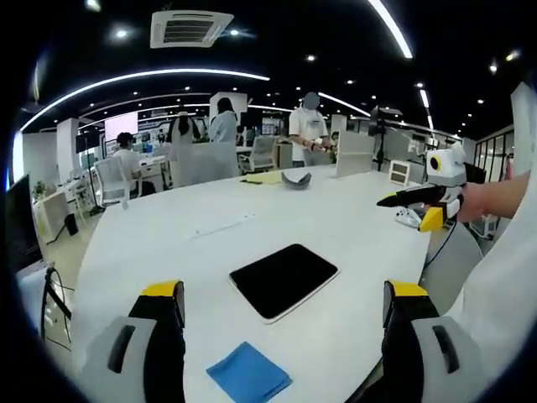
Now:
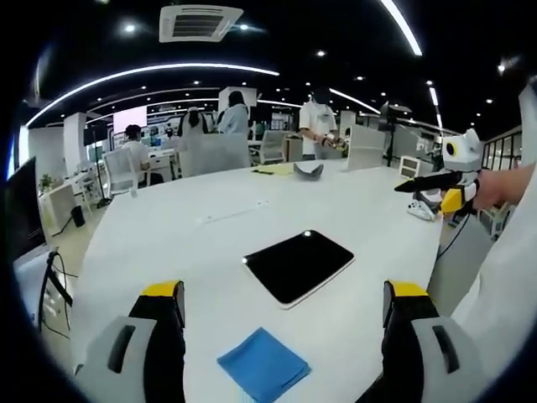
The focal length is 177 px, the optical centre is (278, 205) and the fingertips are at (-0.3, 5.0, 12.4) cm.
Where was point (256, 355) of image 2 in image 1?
[241, 367]
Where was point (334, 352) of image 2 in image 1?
[315, 365]
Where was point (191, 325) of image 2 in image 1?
[190, 327]
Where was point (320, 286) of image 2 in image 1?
[303, 301]
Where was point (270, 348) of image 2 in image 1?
[254, 361]
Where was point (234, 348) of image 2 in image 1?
[222, 360]
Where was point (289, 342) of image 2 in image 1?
[272, 356]
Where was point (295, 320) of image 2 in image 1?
[278, 334]
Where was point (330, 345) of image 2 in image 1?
[311, 358]
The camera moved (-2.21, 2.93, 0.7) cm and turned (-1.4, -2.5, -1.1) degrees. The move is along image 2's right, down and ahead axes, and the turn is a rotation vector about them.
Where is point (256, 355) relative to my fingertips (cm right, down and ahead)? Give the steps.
In image 1: (241, 367)
Lens distortion: too large to triangulate
Estimated depth ≈ 17.9 cm
Right of the camera ≈ -3.1 cm
Down from the camera ≈ 20.9 cm
From the fingertips = (right, down, depth) - fingertips = (-3.1, 20.9, 17.9) - (-0.3, 5.0, 12.4) = (-2.8, 15.9, 5.5) cm
Between the fingers? no
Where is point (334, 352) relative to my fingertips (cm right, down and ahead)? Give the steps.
In image 1: (315, 365)
Lens distortion: too large to triangulate
Estimated depth ≈ 19.0 cm
Right of the camera ≈ 8.5 cm
Down from the camera ≈ 22.3 cm
From the fingertips = (right, down, depth) - fingertips = (8.5, 22.3, 19.0) - (-0.3, 5.0, 12.4) = (8.8, 17.3, 6.6) cm
Between the fingers? no
